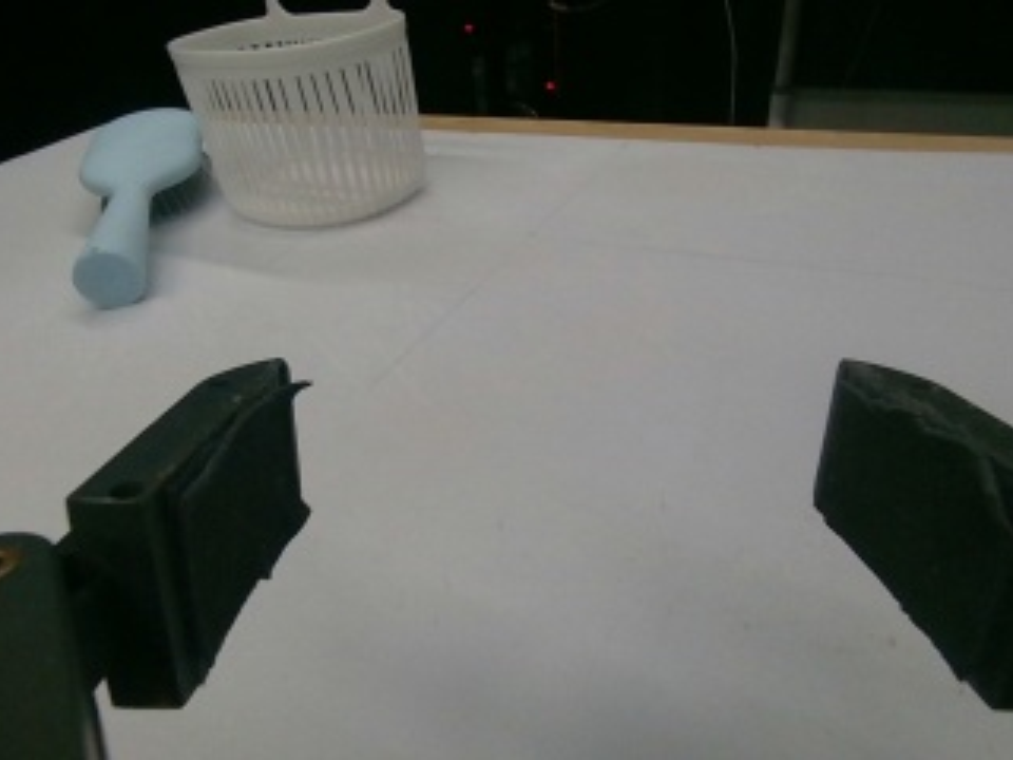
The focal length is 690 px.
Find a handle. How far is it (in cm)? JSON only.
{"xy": [109, 267], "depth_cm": 31.7}
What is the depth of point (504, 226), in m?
0.36
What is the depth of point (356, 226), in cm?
37.7
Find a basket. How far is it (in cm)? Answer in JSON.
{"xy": [295, 80], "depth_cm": 32.7}
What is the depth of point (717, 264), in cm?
29.9
